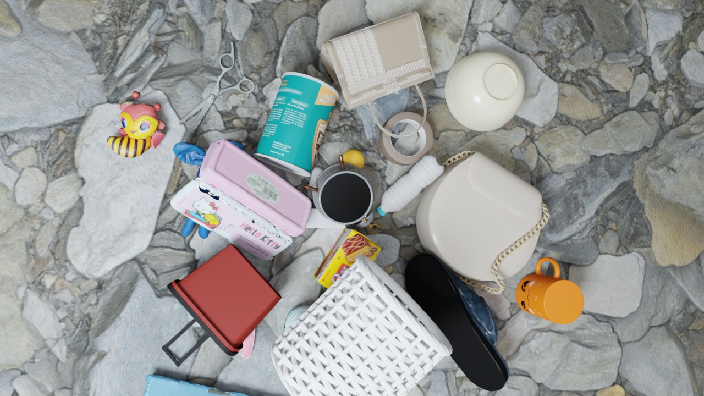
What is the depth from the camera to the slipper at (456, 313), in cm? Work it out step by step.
Edges: (414, 256), (503, 387)
Real size parallel to the image plane ≈ 28.0 cm
Apparent size = √((503 − 414)² + (387 − 256)²) = 158 px
Focal length ≈ 500 px
Depth = focal length × real size / apparent size = 500 × 28.0 / 158 = 88.6 cm
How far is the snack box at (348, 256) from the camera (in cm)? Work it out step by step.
Edges: (362, 234), (325, 288)
Real size parallel to the image plane ≈ 11.1 cm
Apparent size = √((362 − 325)² + (288 − 234)²) = 65 px
Depth = focal length × real size / apparent size = 500 × 11.1 / 65 = 85.4 cm
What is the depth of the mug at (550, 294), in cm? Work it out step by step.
Edges: (525, 275), (574, 321)
Real size parallel to the image plane ≈ 12.1 cm
Apparent size = √((574 − 525)² + (321 − 275)²) = 67 px
Depth = focal length × real size / apparent size = 500 × 12.1 / 67 = 90.3 cm
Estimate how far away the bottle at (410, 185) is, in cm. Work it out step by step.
Edges: (378, 213), (436, 161)
Real size parallel to the image plane ≈ 13.8 cm
Apparent size = √((436 − 378)² + (213 − 161)²) = 78 px
Depth = focal length × real size / apparent size = 500 × 13.8 / 78 = 88.5 cm
